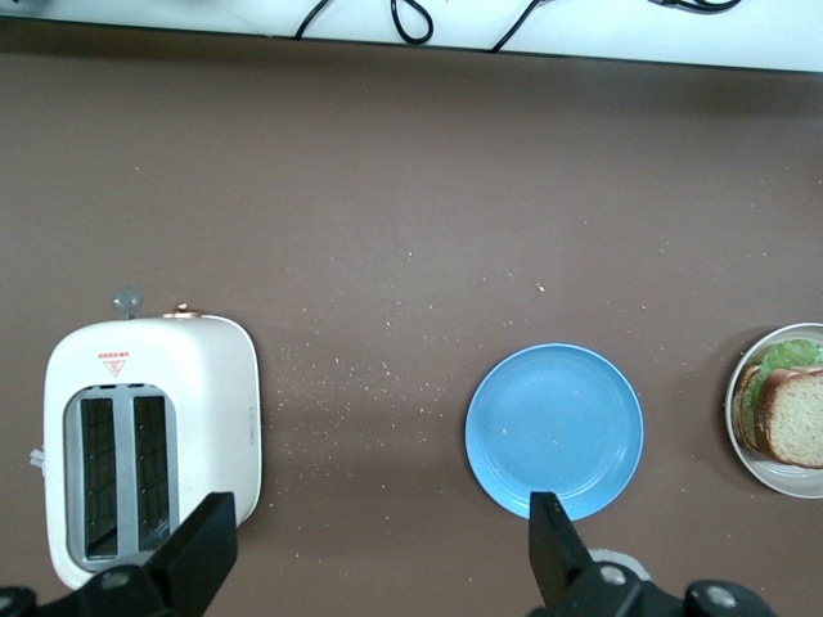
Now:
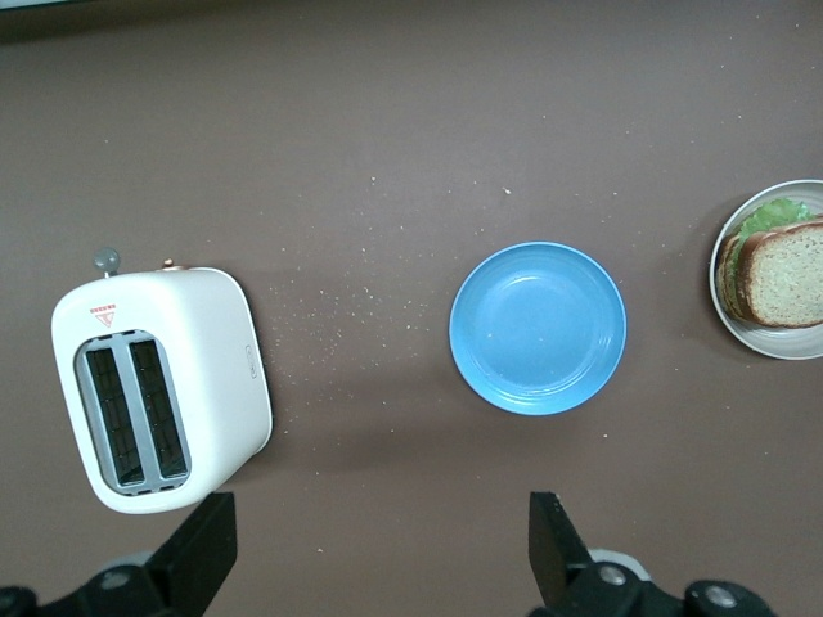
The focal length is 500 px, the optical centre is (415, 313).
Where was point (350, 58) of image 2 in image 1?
[405, 133]
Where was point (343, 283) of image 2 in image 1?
[361, 354]
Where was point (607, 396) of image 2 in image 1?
[613, 509]
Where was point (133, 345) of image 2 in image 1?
[137, 398]
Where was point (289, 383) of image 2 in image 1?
[285, 452]
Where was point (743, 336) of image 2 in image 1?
[752, 466]
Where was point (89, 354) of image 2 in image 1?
[84, 402]
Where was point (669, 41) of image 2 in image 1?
[708, 174]
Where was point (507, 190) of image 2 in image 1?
[541, 287]
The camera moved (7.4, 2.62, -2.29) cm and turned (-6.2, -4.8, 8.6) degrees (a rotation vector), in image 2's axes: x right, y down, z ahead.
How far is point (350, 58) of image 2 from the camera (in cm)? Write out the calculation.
Match in image 1: (405, 133)
Lens distortion: small
Without the rotation = (405, 133) rotated by (6.2, 4.8, -8.6) degrees = (415, 70)
Parallax in x = 415 − 350 = 65 px
Pixels from centre = 415 − 415 = 0 px
Depth = (focal length × move right − pixels from centre × move ahead) / parallax = (500 × 7.4 − 0 × (-2.29)) / 65 = (3700 − 0) / 65 = 3700 / 65 = 56.9 cm
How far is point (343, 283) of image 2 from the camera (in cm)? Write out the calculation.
Match in image 1: (361, 354)
Lens distortion: small
Without the rotation = (361, 354) rotated by (6.2, 4.8, -8.6) degrees = (406, 304)
Parallax in x = 406 − 343 = 63 px
Pixels from centre = 406 − 415 = -9 px
Depth = (focal length × move right − pixels from centre × move ahead) / parallax = (500 × 7.4 − (-9) × (-2.29)) / 63 = (3700 − 20.61) / 63 = 3679.39 / 63 = 58.4 cm
